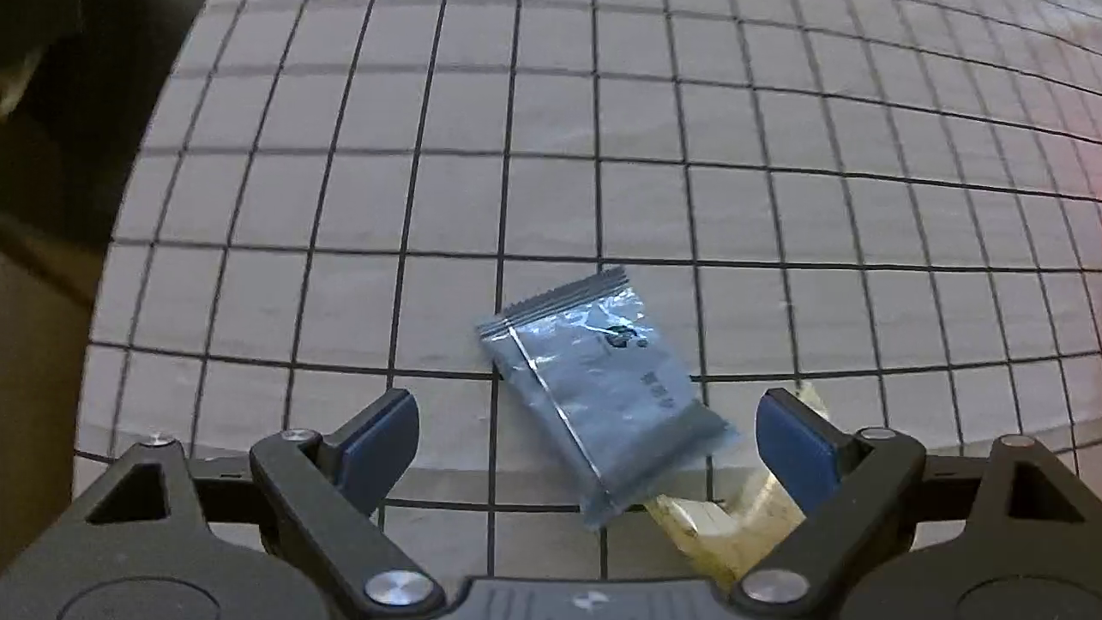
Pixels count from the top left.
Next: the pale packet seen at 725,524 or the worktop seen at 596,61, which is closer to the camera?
The pale packet.
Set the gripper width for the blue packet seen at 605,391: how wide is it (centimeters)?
5.4 cm.
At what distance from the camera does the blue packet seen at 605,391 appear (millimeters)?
215 mm.
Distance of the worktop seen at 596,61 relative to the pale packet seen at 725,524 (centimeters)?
21.5 cm.
